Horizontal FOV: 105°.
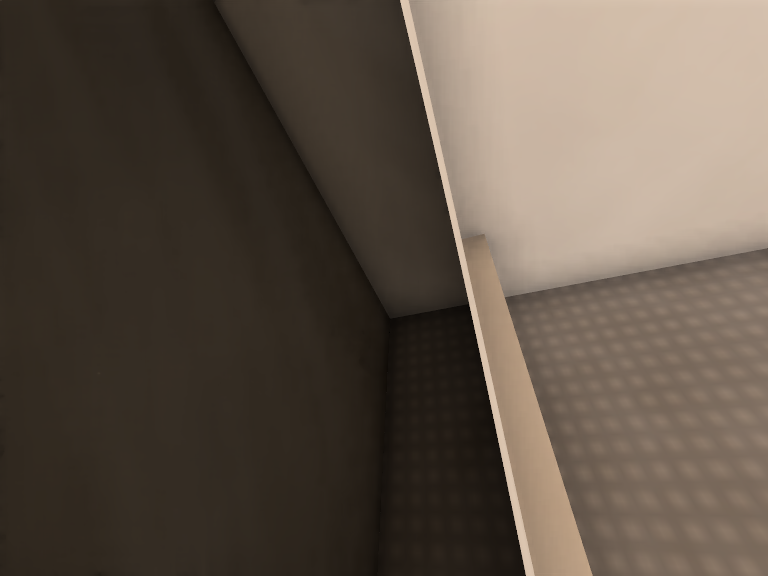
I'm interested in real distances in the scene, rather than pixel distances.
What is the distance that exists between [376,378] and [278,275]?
14.9cm

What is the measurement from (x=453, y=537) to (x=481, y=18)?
31.7 centimetres

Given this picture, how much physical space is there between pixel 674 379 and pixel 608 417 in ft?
0.185

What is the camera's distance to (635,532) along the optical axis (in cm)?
17.1

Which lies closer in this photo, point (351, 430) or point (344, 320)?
point (351, 430)

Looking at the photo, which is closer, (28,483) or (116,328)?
(28,483)

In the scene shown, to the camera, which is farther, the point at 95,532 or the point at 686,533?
the point at 686,533

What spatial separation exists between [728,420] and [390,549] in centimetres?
23.9

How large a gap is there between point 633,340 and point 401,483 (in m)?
0.221

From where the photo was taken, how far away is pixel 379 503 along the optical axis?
0.731ft

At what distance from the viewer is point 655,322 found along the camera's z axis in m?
0.244

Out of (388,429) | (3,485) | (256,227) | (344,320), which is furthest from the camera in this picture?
(388,429)

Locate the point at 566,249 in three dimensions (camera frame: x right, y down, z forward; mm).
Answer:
(165, -35, 265)

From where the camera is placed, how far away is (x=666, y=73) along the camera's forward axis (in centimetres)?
17.1

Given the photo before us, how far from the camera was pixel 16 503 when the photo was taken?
6.2 centimetres

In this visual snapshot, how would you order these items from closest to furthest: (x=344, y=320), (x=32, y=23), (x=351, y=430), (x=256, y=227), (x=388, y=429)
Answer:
(x=32, y=23)
(x=256, y=227)
(x=351, y=430)
(x=344, y=320)
(x=388, y=429)

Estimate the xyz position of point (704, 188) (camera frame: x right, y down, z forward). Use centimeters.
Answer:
(24.0, -7.4, 21.9)

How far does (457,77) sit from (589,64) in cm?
7.5

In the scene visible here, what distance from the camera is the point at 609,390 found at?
0.223 metres

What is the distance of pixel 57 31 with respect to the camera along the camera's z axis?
0.287 ft

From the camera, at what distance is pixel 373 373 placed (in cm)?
26.6

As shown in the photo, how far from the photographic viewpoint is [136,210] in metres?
0.098

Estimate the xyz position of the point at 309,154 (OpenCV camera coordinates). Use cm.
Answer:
(-5.5, -9.9, 21.6)
